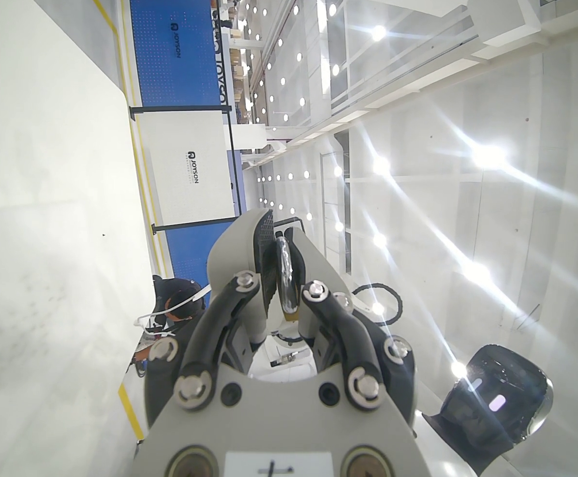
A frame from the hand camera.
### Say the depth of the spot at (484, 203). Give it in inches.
Approx. 148.5 inches

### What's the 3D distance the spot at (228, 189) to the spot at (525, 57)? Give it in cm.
Approx. 495.2 centimeters

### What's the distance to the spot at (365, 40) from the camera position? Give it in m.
Approx. 4.115 meters

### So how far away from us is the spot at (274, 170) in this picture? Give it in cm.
Approx. 715.3 centimeters

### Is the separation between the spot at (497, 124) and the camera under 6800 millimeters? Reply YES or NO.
YES

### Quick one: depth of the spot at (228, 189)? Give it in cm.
Approx. 308.6 centimeters

